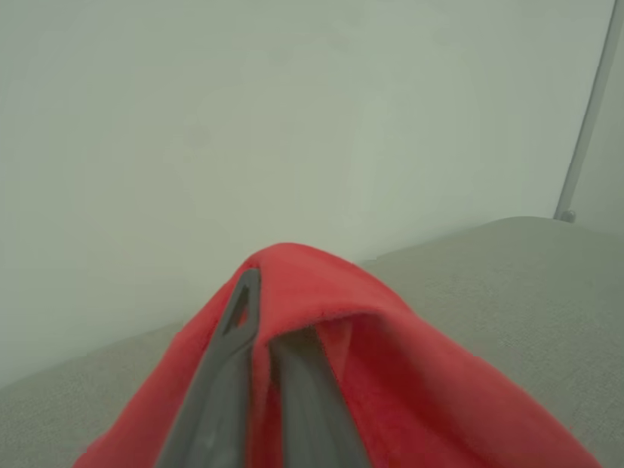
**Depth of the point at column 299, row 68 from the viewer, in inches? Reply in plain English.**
Looking through the camera, the point at column 299, row 68 is about 17.7 inches away.

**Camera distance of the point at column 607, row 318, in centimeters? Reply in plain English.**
From the viewpoint of this photo, the point at column 607, row 318 is 38.7 centimeters away.

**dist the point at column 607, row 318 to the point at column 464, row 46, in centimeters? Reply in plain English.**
The 3D distance between the point at column 607, row 318 and the point at column 464, row 46 comes to 42.8 centimeters.

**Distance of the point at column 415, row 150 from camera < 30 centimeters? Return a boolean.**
false

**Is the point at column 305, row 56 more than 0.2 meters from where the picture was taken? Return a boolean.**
true

